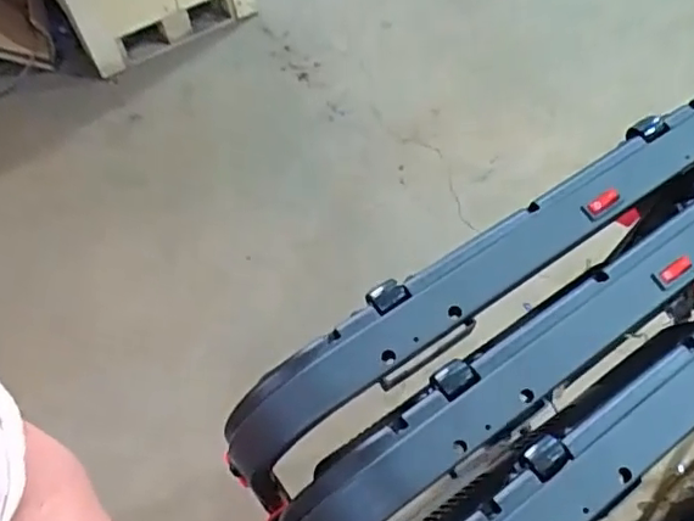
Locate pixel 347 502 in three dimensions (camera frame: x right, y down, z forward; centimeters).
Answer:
(0.0, 13.5, 38.4)

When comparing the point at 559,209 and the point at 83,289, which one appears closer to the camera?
the point at 559,209

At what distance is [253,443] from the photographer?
0.428 meters

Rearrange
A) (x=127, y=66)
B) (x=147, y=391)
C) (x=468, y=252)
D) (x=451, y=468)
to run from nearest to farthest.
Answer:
1. (x=451, y=468)
2. (x=468, y=252)
3. (x=147, y=391)
4. (x=127, y=66)

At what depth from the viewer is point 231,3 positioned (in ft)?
7.450

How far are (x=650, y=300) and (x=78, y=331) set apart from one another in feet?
4.819

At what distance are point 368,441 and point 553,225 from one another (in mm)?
188

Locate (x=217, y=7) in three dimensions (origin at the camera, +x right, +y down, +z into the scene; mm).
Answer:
(-386, -764, 2250)

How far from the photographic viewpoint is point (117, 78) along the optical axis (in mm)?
2198

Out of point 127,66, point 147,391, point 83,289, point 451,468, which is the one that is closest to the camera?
point 451,468

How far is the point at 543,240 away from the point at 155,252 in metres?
1.514

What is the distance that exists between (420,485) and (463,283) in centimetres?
12.6

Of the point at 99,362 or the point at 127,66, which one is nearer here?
the point at 99,362

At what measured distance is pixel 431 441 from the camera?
38.1 cm

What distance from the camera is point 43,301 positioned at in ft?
5.784

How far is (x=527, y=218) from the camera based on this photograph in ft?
1.495

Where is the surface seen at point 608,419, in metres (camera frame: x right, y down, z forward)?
(0.147, 0.090, 0.377)

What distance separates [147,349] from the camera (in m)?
1.572

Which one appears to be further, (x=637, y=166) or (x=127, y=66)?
(x=127, y=66)

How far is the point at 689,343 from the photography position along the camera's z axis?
1.314ft

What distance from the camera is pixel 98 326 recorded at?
1600mm

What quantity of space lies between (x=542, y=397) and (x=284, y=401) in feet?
0.496

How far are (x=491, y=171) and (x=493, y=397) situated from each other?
1443 millimetres
